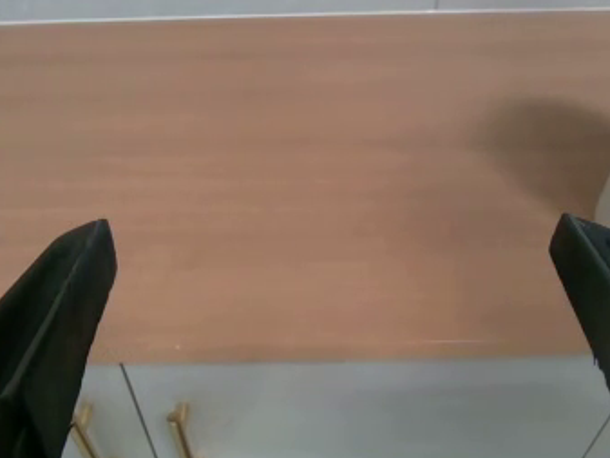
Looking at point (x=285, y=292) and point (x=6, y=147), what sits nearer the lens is point (x=285, y=292).
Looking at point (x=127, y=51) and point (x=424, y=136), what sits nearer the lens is point (x=424, y=136).
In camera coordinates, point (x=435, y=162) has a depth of 22.6in.
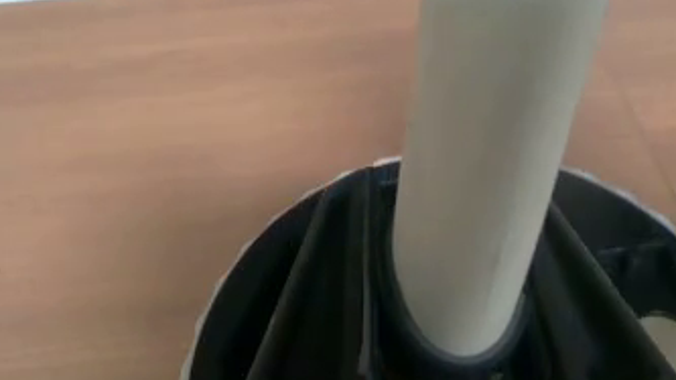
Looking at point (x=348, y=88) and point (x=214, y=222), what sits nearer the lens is point (x=214, y=222).
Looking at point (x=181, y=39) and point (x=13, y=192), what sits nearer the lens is point (x=13, y=192).
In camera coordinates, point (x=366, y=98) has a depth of 20.1in.
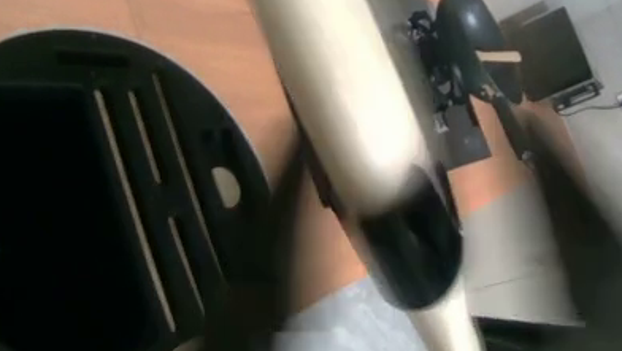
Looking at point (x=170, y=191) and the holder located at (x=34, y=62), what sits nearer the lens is the holder located at (x=34, y=62).
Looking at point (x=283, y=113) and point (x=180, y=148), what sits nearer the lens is point (x=180, y=148).
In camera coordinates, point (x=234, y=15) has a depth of 24.3in.
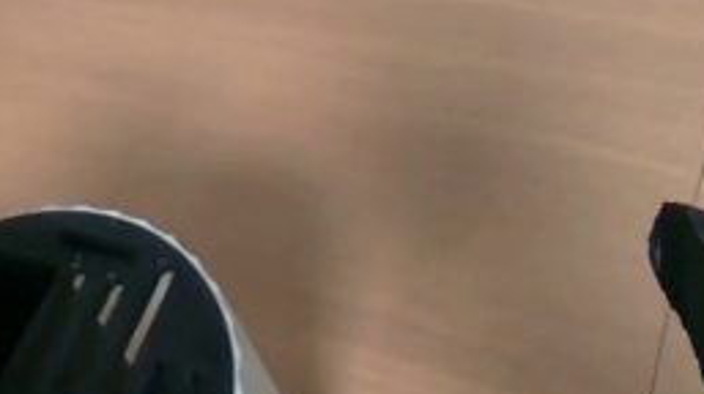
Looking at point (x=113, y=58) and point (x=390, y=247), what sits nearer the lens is point (x=390, y=247).
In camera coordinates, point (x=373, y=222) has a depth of 21.4in.
